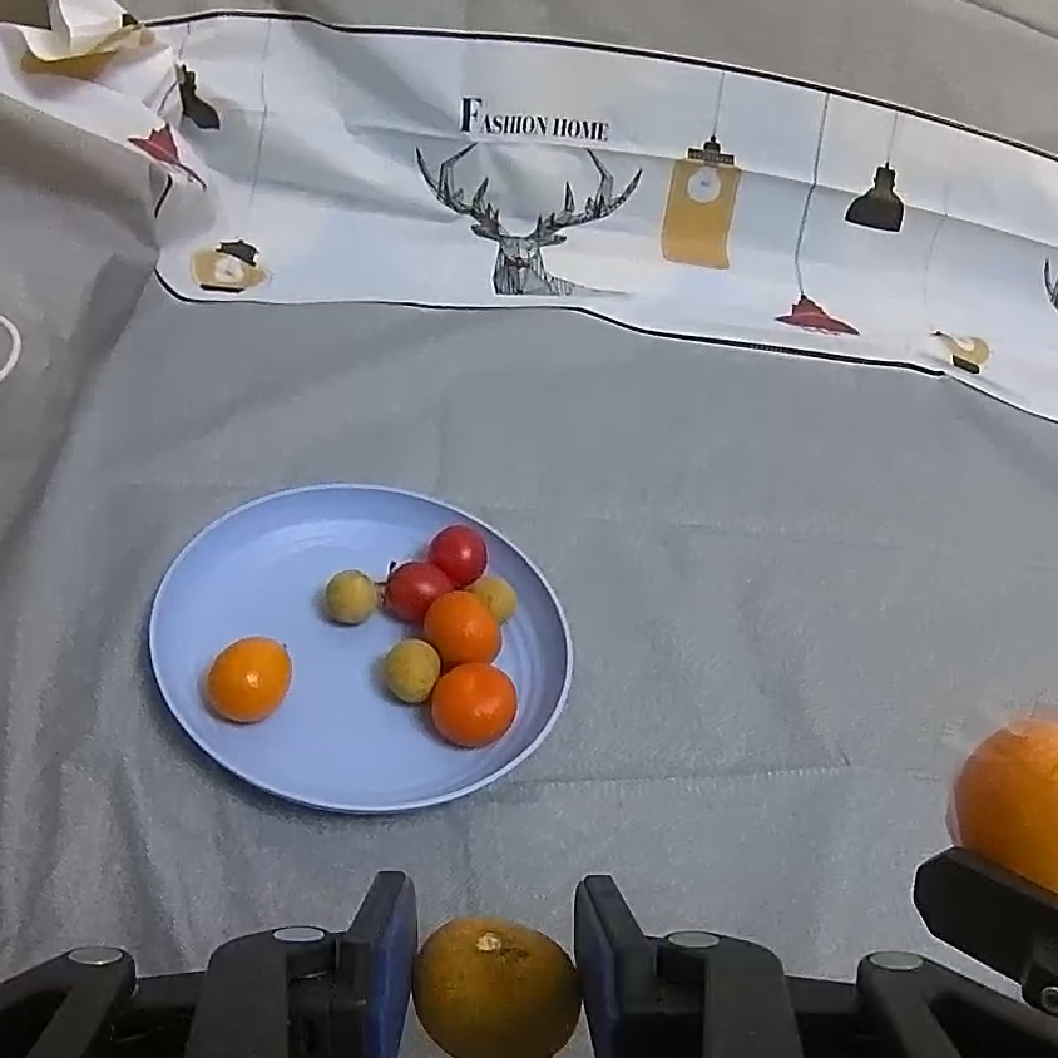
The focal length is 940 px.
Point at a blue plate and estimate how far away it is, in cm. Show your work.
Position in the image: (341, 745)
Endpoints: (151, 649), (570, 649)
Span in pixels = 570 - 151 = 419 px
Real span ≈ 19.1 cm
Distance = focal length × real span / span in pixels = 940 × 19.1 / 419 = 42.8 cm
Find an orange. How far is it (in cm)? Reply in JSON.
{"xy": [1038, 802], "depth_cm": 14.1}
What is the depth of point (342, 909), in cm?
35.5
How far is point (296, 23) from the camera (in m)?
0.562
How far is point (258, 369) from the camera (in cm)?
55.8
